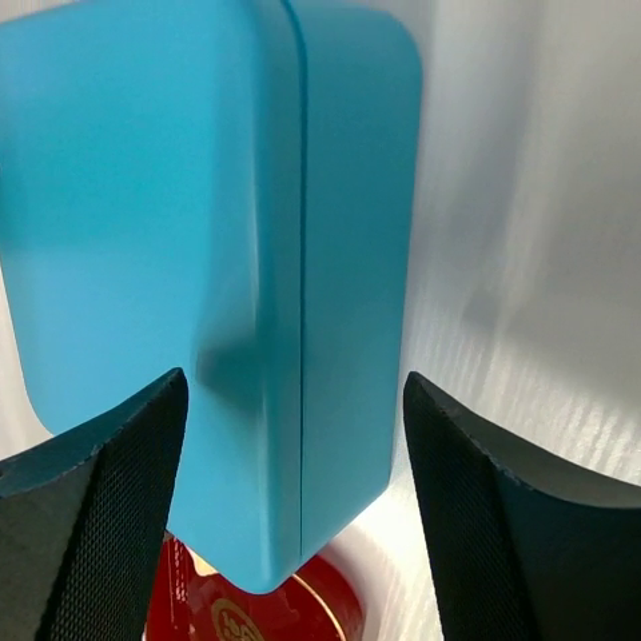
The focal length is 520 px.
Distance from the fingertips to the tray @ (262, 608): 20.3 centimetres.
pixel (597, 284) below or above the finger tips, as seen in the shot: Above.
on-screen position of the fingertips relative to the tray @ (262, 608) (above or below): Above.
